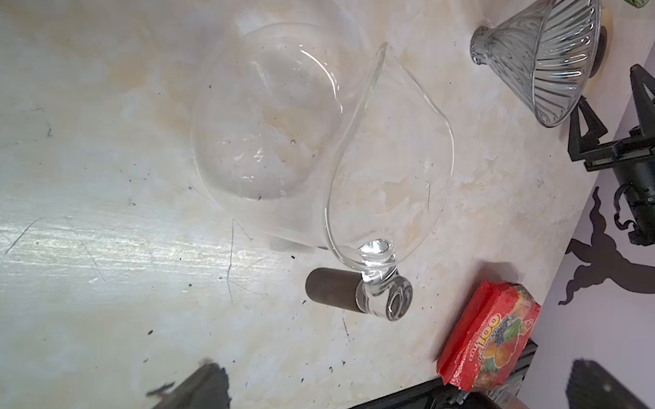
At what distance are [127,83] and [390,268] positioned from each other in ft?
0.493

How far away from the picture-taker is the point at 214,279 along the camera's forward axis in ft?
0.825

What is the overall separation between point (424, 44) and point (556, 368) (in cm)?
76.2

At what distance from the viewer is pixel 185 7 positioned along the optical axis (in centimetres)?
18.7

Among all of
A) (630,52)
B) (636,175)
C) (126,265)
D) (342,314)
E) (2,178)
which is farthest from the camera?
(630,52)

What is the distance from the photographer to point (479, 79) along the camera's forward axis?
32.7 centimetres

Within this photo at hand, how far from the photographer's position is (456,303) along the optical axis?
1.504ft

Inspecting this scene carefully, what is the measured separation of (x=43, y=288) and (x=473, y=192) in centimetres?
35.8

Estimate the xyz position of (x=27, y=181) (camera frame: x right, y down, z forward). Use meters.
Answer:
(-0.127, -0.010, 0.184)

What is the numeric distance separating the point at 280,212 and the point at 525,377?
2.590 feet

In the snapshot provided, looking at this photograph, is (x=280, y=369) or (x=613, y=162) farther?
(x=613, y=162)

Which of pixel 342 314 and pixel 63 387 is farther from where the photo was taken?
pixel 342 314

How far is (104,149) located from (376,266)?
0.457 ft

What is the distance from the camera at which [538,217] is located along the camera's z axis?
0.526m

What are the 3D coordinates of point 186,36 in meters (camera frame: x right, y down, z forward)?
(-0.068, -0.079, 0.191)

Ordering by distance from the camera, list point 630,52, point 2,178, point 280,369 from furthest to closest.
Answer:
point 630,52
point 280,369
point 2,178

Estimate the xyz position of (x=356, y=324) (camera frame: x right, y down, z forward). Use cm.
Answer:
(3.1, 10.6, 35.2)

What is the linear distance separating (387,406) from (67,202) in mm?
383

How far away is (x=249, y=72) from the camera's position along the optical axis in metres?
0.214

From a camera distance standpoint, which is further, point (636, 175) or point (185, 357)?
point (636, 175)

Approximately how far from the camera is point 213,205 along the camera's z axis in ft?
0.761

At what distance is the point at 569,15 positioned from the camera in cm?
24.5

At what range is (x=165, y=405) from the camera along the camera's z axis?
0.278 feet
